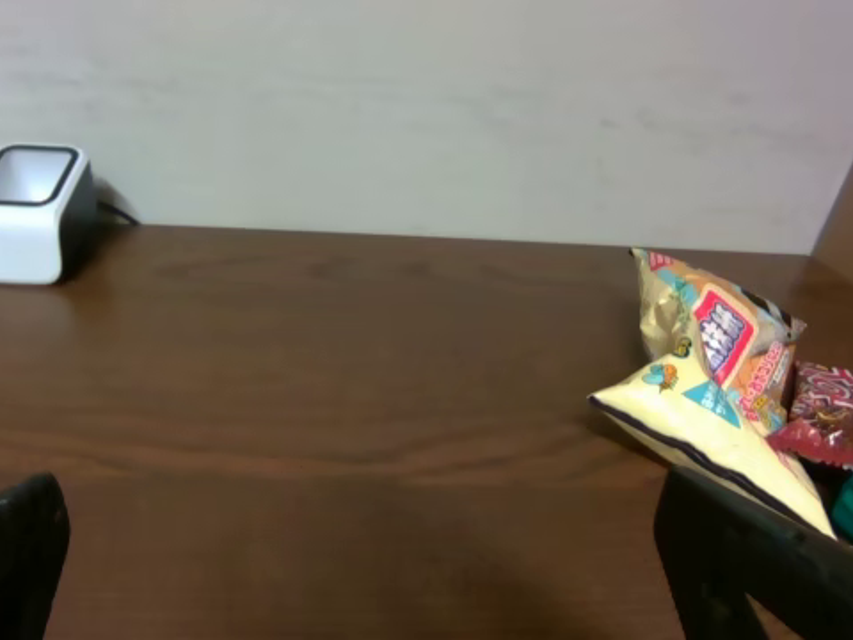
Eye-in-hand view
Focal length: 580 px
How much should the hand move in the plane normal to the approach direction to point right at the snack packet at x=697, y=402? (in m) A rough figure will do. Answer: right 0.19, then down 0.10
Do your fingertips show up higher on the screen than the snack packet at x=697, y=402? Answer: no
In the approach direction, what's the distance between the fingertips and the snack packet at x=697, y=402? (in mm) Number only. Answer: 195
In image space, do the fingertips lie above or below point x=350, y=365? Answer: below
